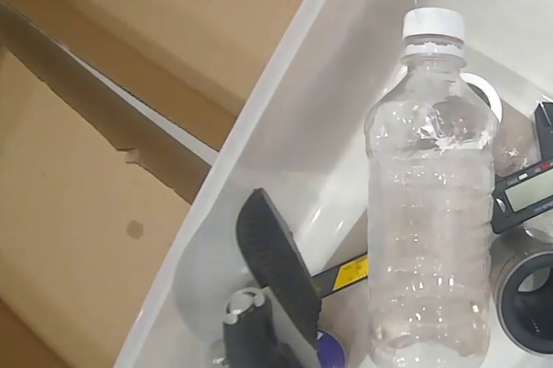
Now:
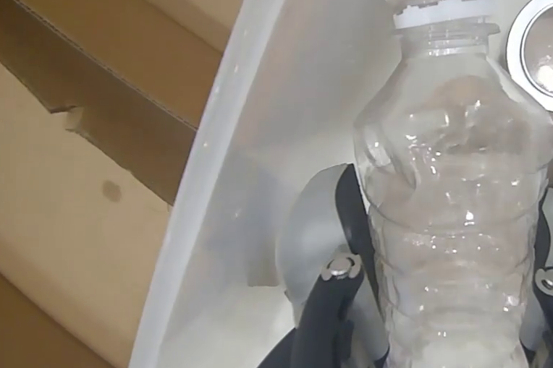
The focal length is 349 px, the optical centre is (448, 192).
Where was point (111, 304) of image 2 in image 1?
[107, 329]
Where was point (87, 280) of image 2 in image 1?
[89, 307]
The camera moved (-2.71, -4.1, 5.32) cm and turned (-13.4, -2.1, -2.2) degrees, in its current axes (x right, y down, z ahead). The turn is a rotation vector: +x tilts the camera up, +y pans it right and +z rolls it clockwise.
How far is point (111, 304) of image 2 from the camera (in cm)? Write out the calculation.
Same point in image 1: (107, 329)
Lens distortion: too large to triangulate
Depth by eye ≈ 21.6 cm
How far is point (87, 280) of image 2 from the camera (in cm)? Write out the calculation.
Same point in image 1: (89, 307)
Lens distortion: too large to triangulate
Depth by eye ≈ 21.3 cm
